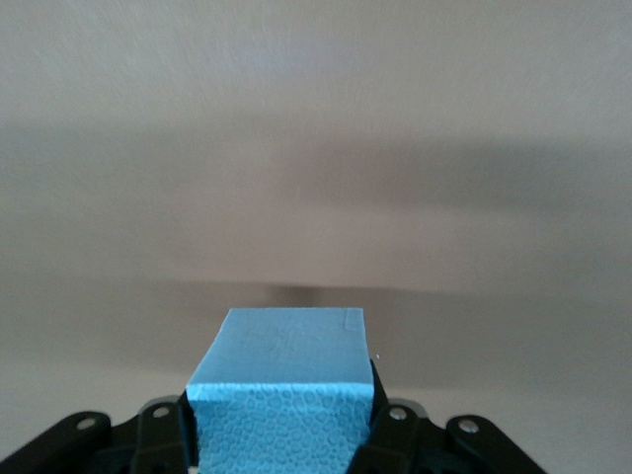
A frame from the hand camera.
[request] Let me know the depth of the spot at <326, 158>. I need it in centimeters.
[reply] About 18 centimeters.
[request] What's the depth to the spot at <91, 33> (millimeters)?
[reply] Around 171 millimeters.
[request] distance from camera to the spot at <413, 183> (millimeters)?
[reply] Roughly 187 millimeters.
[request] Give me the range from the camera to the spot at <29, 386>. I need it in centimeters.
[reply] Its depth is about 24 centimeters.
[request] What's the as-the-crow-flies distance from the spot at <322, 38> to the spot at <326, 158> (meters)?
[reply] Estimated: 0.05 meters.
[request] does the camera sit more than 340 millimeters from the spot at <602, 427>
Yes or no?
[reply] No
